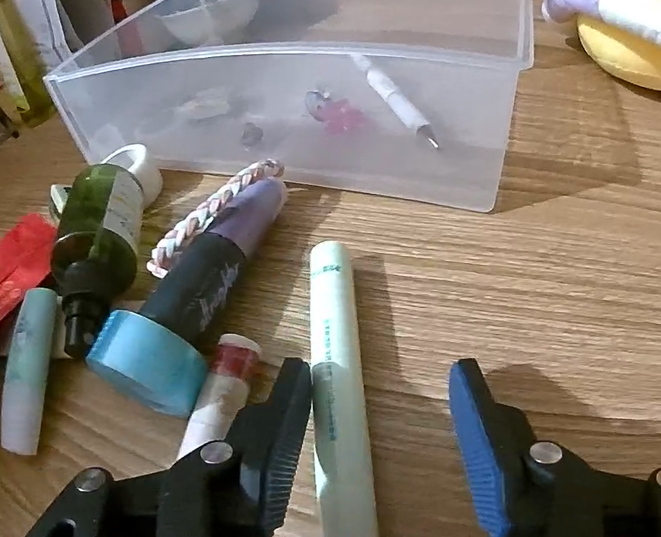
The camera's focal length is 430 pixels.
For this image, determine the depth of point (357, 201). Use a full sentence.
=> From the lens, point (357, 201) is about 19.4 cm away.
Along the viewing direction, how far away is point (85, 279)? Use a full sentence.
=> The picture puts point (85, 279) at a depth of 15.0 cm.
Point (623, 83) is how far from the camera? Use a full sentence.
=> The picture puts point (623, 83) at a depth of 23.5 cm.
